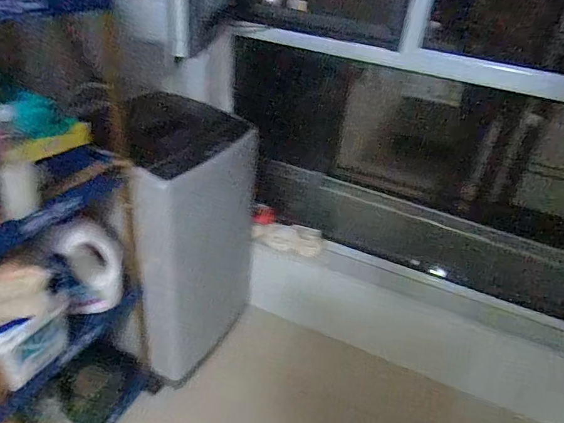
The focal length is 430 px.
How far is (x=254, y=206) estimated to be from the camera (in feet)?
5.45

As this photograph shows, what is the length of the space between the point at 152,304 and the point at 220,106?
0.71 meters

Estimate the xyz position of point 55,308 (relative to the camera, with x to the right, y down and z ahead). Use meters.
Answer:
(-0.515, 0.219, 0.980)

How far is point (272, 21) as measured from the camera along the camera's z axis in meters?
1.42

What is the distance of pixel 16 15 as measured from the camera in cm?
78.9

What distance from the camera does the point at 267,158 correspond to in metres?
1.62

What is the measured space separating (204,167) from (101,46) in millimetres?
442

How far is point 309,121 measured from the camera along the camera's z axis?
161.5 cm

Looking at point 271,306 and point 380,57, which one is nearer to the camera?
point 380,57

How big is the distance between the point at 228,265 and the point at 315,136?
582mm

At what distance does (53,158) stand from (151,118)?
290 millimetres

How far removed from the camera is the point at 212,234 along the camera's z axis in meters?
1.44

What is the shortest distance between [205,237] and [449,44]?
3.147 feet

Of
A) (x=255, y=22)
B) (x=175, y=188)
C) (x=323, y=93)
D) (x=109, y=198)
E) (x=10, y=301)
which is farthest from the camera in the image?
(x=323, y=93)

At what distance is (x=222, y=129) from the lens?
1.33 m

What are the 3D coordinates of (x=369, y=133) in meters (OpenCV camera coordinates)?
(0.327, -0.294, 1.619)

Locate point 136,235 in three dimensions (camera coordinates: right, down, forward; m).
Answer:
(-0.406, 0.068, 1.205)

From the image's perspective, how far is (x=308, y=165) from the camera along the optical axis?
64.43 inches

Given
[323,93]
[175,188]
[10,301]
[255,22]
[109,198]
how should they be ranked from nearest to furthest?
1. [10,301]
2. [109,198]
3. [175,188]
4. [255,22]
5. [323,93]

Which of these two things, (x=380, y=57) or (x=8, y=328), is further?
(x=380, y=57)

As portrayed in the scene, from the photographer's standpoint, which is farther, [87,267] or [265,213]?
[265,213]

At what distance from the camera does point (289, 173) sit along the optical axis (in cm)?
163.6

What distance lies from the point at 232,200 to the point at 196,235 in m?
0.22
